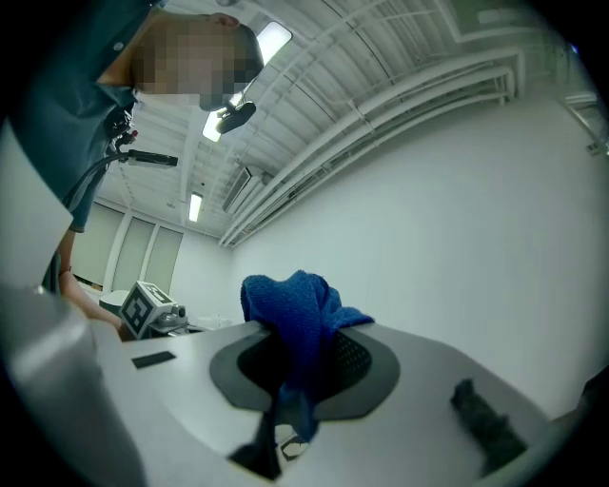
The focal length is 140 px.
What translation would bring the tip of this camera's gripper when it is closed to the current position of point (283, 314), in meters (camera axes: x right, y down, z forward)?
(-0.006, -0.012, -0.029)

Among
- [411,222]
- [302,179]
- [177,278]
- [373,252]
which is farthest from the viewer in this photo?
[177,278]

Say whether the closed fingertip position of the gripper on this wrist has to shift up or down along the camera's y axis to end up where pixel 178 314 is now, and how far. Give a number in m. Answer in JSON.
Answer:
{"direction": "down", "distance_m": 0.067}

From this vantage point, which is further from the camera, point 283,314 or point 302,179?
point 302,179

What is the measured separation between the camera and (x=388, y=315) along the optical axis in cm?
84.1

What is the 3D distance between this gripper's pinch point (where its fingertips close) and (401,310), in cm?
101.4

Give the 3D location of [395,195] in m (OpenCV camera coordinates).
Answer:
(0.727, -0.383, 1.019)

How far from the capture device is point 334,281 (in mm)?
1268

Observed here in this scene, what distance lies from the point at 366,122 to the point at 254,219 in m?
2.296

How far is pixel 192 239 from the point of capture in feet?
11.251

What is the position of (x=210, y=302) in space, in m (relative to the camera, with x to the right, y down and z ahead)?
(-2.505, 1.599, 3.263)

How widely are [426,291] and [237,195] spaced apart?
246.4 centimetres

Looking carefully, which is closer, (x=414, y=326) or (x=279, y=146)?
(x=414, y=326)

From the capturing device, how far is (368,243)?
1.109 meters

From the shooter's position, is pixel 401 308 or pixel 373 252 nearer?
pixel 401 308

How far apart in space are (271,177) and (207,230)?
112.56 inches

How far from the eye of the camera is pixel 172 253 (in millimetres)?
3010

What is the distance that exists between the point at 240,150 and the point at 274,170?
1.797 feet

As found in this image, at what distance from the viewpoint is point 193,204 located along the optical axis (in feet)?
7.047

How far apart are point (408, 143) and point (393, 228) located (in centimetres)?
85.1

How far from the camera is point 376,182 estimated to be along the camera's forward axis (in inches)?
46.45

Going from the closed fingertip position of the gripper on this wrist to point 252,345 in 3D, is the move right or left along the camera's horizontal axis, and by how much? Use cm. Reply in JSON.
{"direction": "left", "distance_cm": 1.9}

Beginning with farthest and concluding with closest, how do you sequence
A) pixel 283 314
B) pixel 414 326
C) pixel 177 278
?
pixel 177 278 → pixel 414 326 → pixel 283 314

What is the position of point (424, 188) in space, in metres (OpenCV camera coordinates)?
(0.881, -0.398, 0.842)

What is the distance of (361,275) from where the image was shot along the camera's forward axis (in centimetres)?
109.0

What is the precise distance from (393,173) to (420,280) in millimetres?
892

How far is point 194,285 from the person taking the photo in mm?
3137
